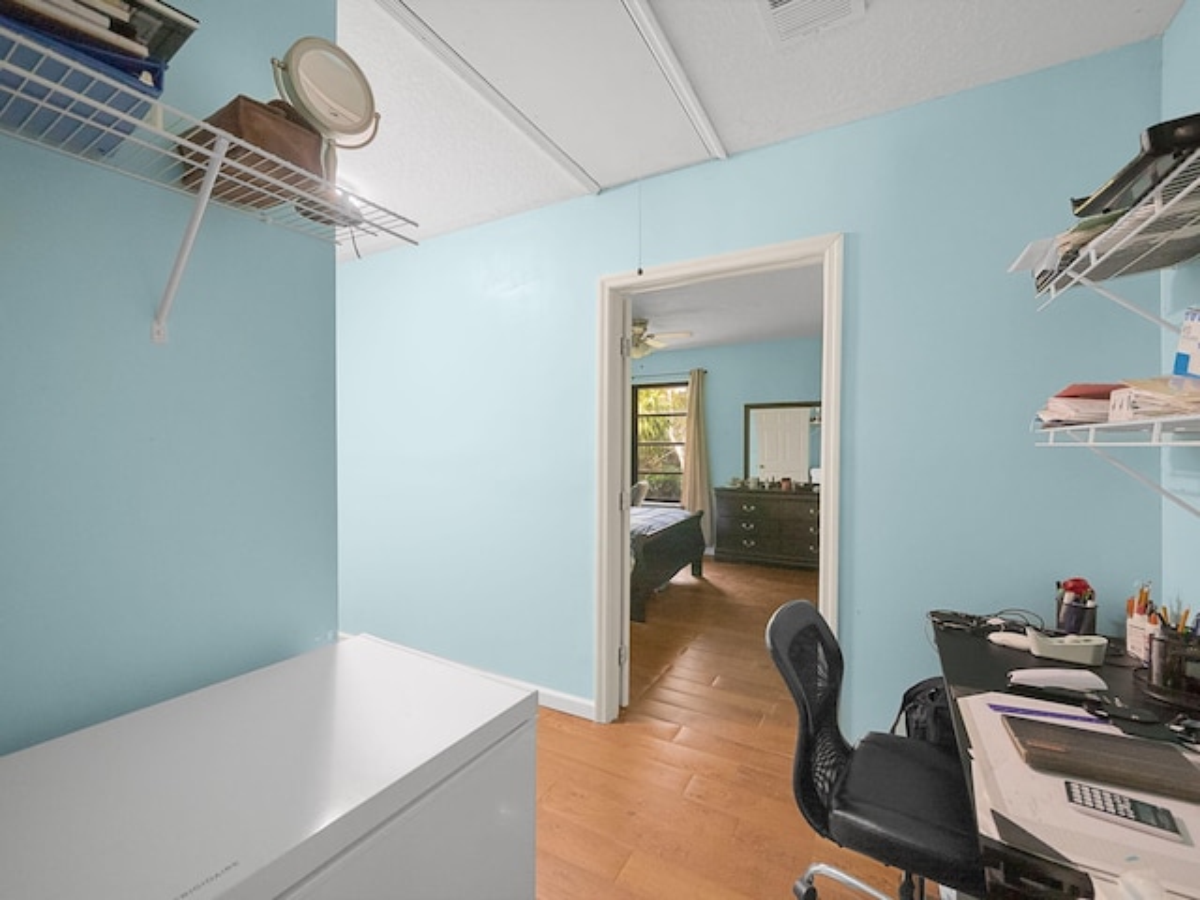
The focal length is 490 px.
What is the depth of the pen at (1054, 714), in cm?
103.4
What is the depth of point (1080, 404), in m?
1.209
